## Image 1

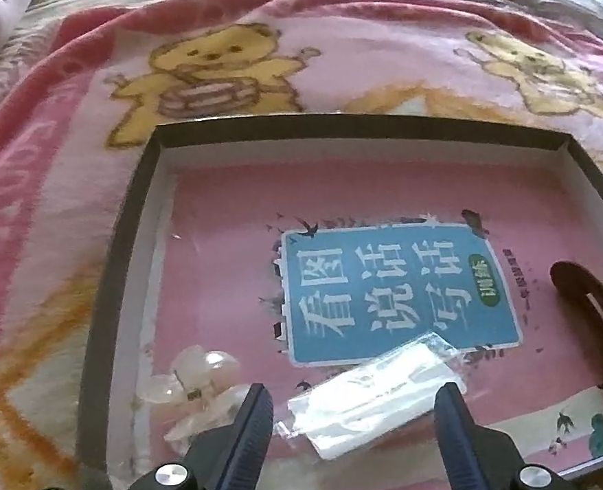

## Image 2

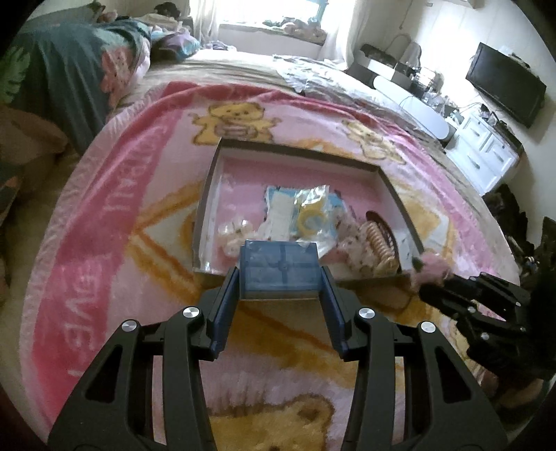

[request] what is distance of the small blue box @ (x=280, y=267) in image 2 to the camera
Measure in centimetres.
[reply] ~10.6 centimeters
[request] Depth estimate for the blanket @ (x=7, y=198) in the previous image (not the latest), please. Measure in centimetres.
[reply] ~27.0 centimeters
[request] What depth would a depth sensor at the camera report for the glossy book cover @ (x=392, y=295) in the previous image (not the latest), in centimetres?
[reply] ~21.3 centimeters
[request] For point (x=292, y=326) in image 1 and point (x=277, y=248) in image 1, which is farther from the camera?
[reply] point (x=277, y=248) in image 1
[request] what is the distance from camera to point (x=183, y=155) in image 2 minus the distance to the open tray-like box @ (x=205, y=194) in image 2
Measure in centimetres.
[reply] ~8.3 centimeters
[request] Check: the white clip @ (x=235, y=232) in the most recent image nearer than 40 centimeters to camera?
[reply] yep
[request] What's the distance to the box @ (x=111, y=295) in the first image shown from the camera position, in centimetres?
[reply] ~18.1 centimeters
